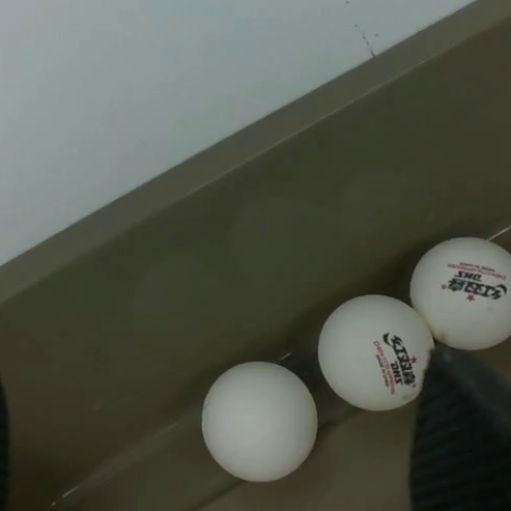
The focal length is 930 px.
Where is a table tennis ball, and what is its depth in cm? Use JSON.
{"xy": [260, 413], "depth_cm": 30.2}
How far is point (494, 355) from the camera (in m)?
0.328
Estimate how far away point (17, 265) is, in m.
0.292
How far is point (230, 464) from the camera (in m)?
0.303
